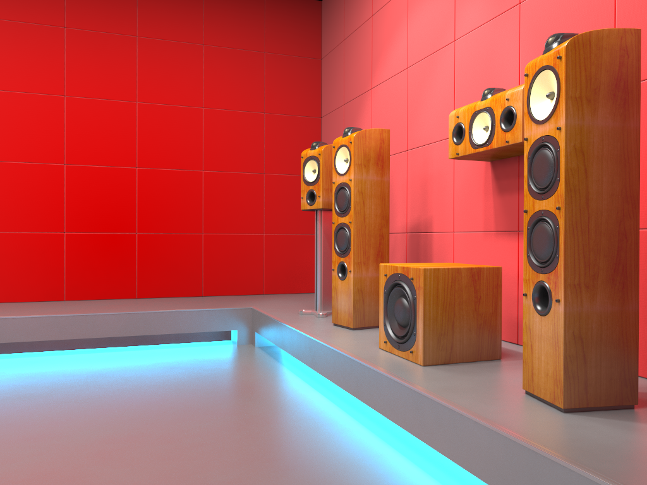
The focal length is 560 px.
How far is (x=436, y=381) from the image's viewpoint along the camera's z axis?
71.8 inches

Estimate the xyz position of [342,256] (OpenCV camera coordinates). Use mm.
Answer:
(100, 71, 2915)

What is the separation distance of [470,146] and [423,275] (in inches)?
27.7

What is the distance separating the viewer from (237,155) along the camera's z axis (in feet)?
14.9

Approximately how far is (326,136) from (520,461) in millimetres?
3694

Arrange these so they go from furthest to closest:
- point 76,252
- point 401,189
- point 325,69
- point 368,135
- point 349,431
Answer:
point 325,69
point 76,252
point 401,189
point 368,135
point 349,431

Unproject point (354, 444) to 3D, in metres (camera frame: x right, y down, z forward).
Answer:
(0.11, 0.70, 1.94)

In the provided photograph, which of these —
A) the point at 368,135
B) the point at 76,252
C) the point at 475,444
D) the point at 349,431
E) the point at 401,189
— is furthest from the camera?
the point at 76,252

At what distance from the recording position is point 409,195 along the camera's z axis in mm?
3373

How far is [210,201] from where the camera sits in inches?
176

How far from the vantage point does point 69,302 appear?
3998 millimetres

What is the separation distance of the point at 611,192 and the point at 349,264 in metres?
1.52

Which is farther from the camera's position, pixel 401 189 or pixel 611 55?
pixel 401 189

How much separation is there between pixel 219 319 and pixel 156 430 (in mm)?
1637

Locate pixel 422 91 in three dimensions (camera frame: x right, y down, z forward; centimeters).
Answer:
(57, -87, 323)

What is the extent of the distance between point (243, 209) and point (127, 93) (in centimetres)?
124

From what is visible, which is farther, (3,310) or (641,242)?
(3,310)

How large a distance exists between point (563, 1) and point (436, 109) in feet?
3.15

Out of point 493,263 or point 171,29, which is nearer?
point 493,263

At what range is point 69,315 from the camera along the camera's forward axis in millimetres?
3382

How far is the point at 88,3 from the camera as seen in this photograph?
4144 millimetres

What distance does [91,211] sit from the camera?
416cm

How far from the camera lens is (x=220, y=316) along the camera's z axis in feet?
12.2
